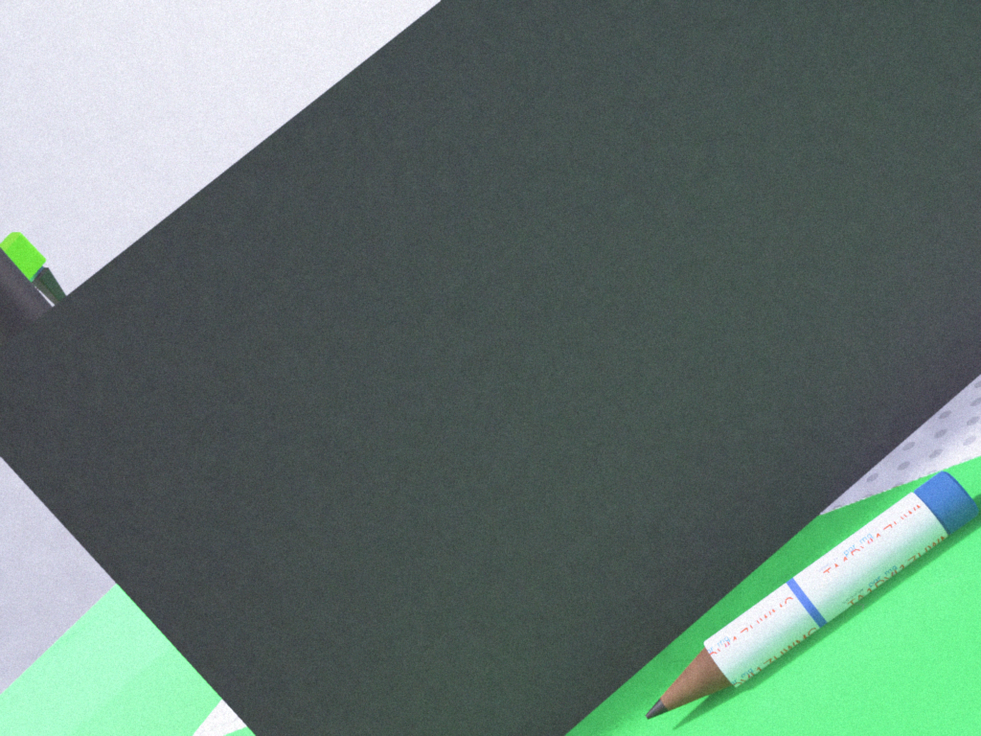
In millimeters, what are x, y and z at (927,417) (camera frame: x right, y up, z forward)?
(157, -18, 428)

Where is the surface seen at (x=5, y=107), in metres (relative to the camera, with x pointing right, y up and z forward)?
(-1.451, 0.778, 3.560)

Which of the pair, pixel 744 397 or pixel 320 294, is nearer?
pixel 320 294

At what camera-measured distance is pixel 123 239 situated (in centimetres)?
364.4

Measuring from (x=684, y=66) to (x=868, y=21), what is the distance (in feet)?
0.225

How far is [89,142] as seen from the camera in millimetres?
3524

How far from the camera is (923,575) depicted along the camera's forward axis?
1.152 feet

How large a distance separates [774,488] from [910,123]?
0.137 m

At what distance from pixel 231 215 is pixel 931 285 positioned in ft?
0.802

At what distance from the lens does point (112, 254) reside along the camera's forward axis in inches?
144.94

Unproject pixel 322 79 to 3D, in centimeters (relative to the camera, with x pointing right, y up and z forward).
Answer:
(-45.4, 77.9, 321.1)

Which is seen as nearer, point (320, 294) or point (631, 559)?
point (320, 294)

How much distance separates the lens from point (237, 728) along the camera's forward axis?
0.667 meters

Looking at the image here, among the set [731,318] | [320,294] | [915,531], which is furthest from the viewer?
[731,318]

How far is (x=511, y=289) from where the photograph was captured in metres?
0.396

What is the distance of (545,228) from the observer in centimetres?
39.7

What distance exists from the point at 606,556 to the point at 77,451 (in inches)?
7.02

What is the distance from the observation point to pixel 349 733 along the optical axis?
0.399 meters

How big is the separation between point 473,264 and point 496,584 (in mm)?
108

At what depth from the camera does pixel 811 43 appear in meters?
0.408

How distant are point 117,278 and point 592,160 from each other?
0.520ft

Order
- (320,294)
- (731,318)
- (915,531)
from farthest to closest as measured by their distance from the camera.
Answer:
(731,318), (320,294), (915,531)

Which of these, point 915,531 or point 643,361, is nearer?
point 915,531
